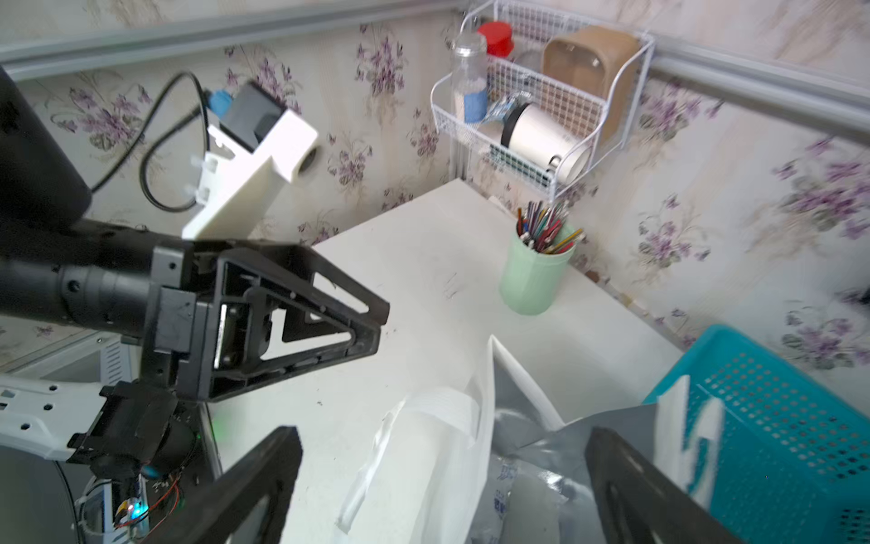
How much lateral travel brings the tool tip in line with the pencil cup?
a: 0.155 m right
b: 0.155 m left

a: 0.155 m right

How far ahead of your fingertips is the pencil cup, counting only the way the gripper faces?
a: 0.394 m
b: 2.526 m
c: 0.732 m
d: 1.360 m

a: 0.394 m

